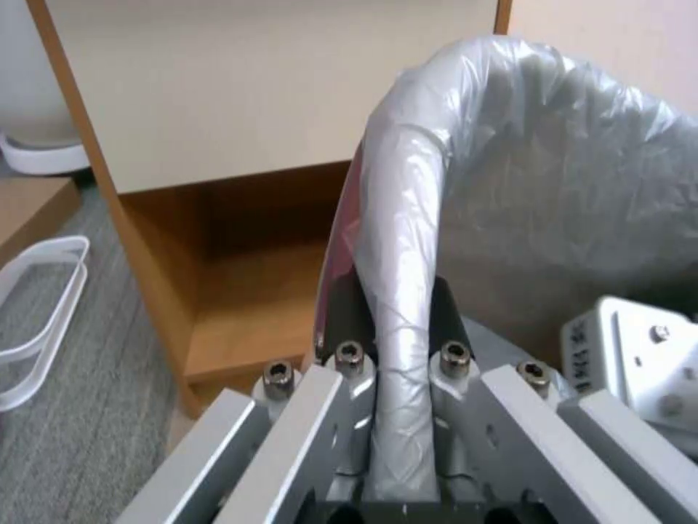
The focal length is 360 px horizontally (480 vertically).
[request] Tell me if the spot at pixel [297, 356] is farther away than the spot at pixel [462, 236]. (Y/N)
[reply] Y
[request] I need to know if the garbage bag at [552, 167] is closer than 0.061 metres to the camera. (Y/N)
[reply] N
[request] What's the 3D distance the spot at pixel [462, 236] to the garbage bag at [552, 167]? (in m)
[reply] 0.042 metres
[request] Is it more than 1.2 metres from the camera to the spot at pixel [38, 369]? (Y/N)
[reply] N
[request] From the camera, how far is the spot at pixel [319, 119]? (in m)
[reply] 0.340 metres
